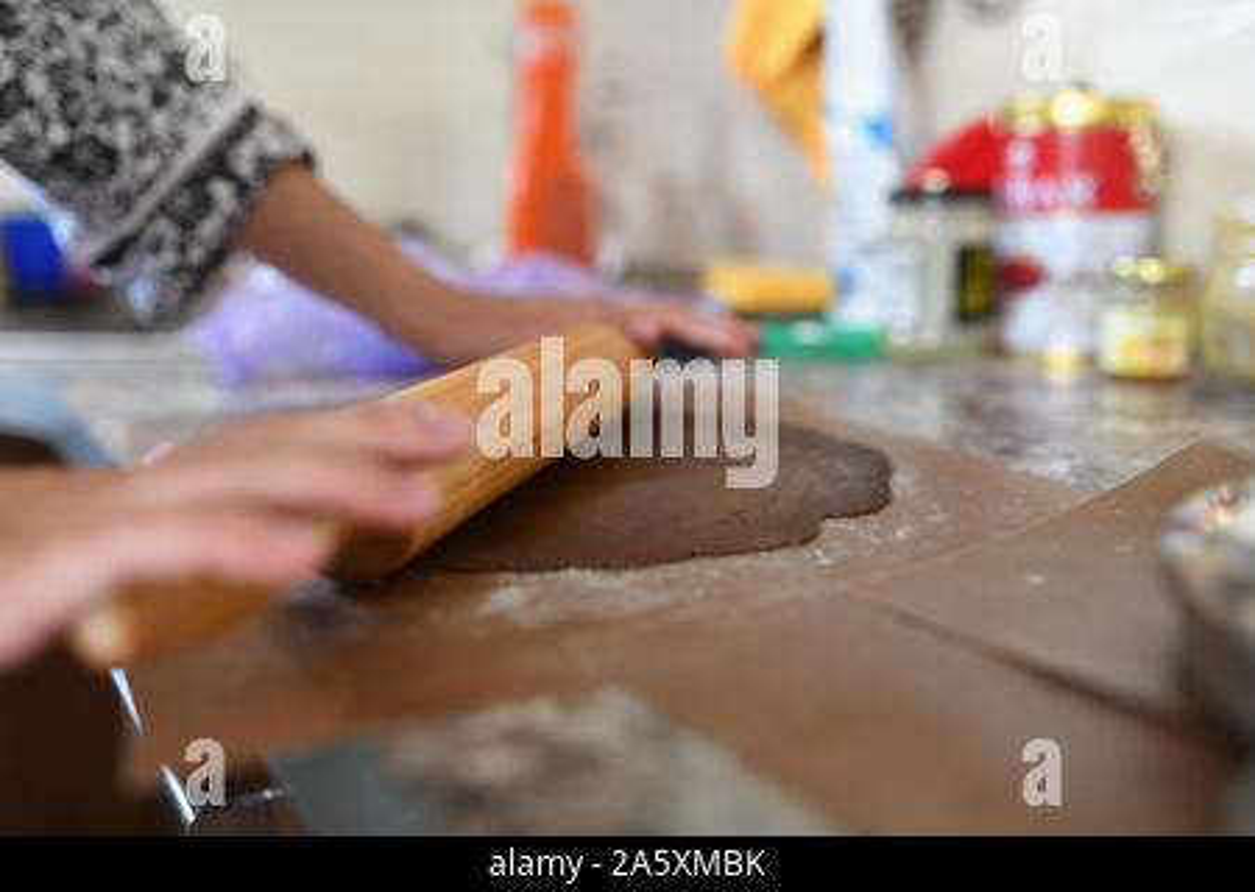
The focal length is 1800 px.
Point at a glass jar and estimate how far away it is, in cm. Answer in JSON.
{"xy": [941, 271], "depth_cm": 141.7}
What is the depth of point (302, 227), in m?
1.226
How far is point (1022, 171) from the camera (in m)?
1.378
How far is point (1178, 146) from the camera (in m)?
1.354
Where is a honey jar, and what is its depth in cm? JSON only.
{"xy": [1150, 319], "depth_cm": 123.0}
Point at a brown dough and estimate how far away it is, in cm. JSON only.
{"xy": [667, 508], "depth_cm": 91.0}
